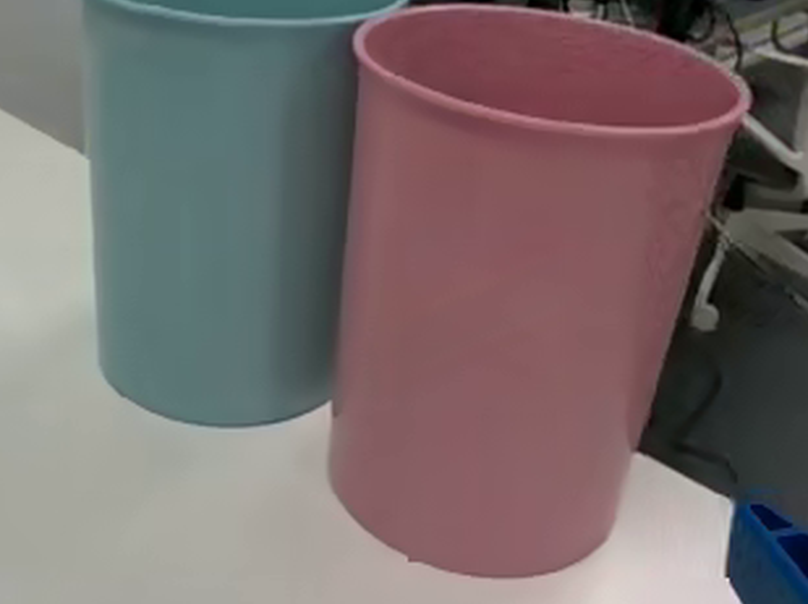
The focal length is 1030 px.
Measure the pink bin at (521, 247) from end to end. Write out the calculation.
True size ≈ 26.5 cm
Endpoints: (519, 574), (555, 13)
Size in pixels = √((555 − 519)² + (574 − 13)²) = 562 px
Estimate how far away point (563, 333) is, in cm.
40.2
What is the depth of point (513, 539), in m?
0.456
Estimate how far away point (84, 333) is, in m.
0.615
